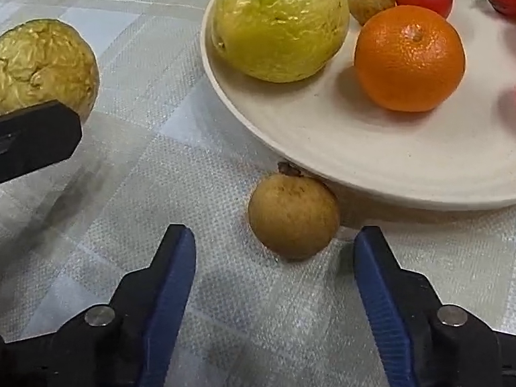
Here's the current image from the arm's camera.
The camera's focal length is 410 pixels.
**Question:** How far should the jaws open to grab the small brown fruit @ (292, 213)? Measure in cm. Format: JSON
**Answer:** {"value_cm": 2.8}

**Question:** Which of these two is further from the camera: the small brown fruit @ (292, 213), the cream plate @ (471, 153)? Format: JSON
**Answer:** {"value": "cream plate"}

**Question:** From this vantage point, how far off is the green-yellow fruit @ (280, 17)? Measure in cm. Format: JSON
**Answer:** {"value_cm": 14.1}

